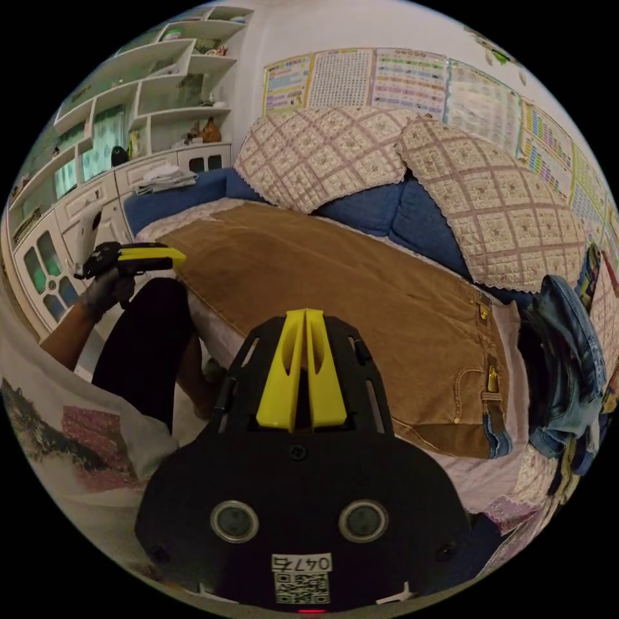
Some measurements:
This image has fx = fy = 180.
The direct distance between the blue sofa at 380,209 and the spot at 164,236 works out to 99.8 cm.
The distance from the camera to the spot at 164,236 is 63.6 cm.
The estimated depth of the blue sofa at 380,209 from the camera is 69.1 cm.
